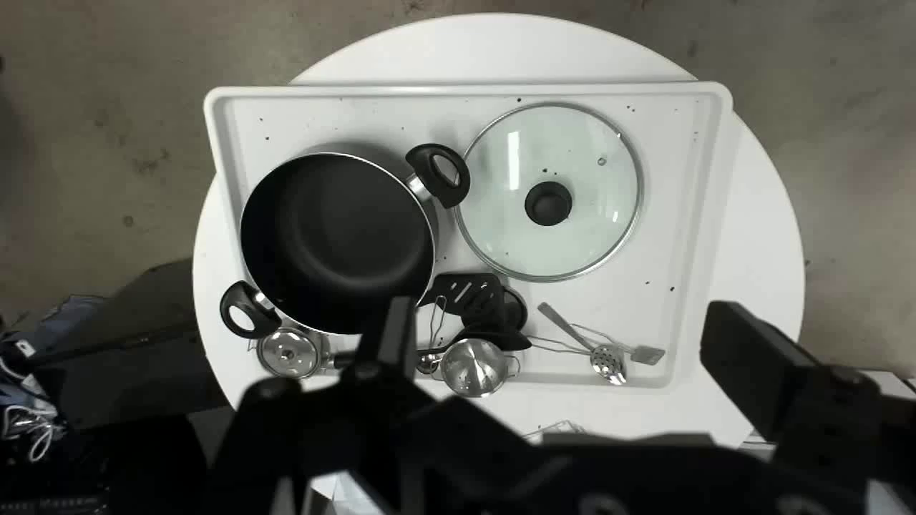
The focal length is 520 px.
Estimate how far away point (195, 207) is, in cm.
151.1
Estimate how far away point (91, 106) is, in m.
1.41
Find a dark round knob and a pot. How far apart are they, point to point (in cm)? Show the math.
Dark round knob: at (548, 201), depth ≈ 67.8 cm
Pot: at (338, 233), depth ≈ 76.4 cm
Offset in the image plane ≈ 29.3 cm
Depth offset = 76.4 − 67.8 = 8.6 cm
Total distance = √(offset in the image plane² + depth offset²) = √(29.3² + 8.6²) = 30.5 cm
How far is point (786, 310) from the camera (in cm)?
75.1
